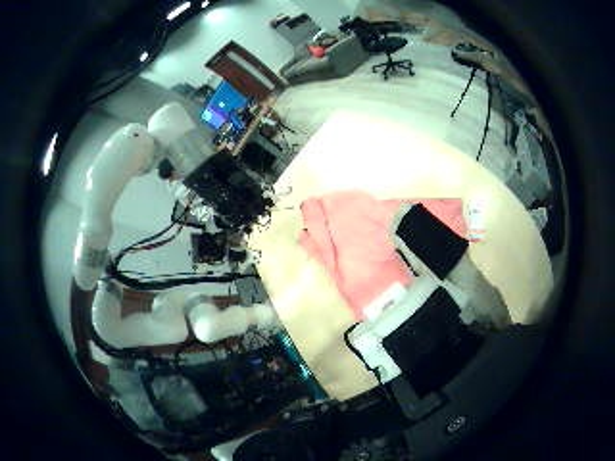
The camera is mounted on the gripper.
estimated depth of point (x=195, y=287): 1.354 m
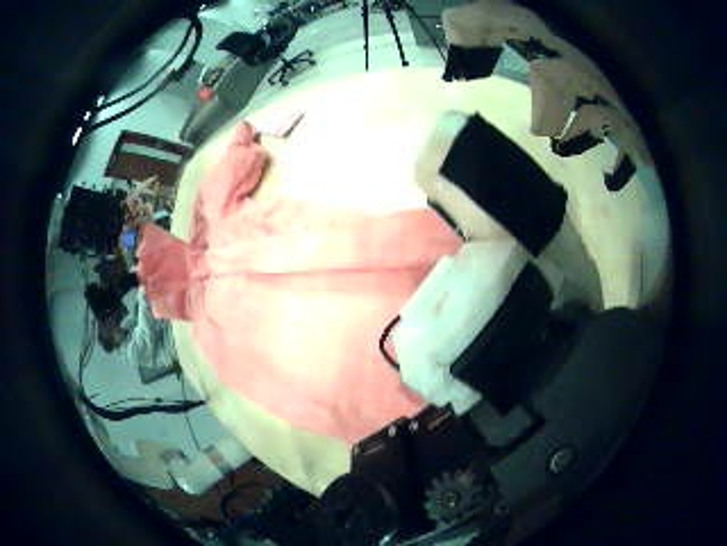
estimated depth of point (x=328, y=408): 0.137 m
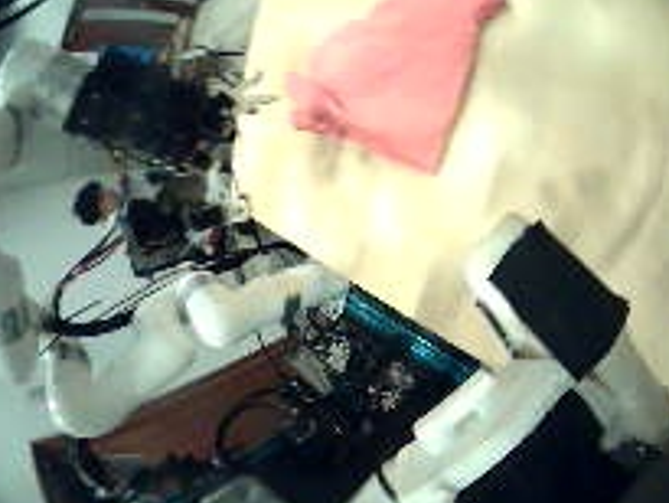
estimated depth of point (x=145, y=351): 0.313 m
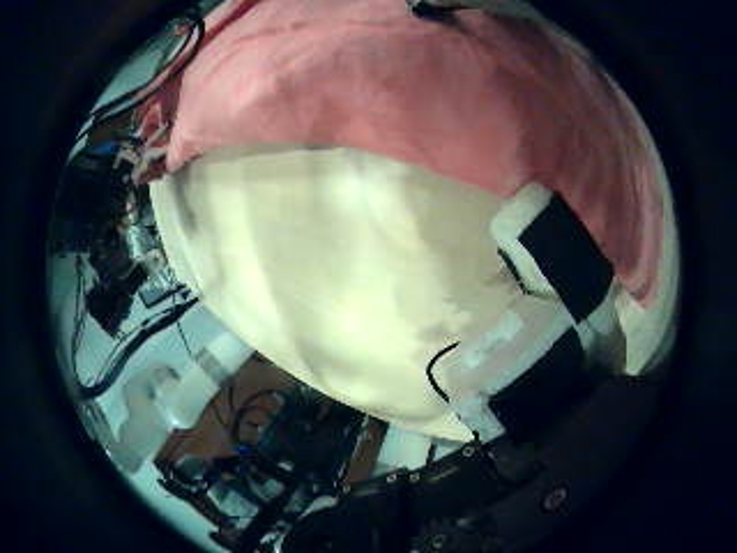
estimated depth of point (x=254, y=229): 0.124 m
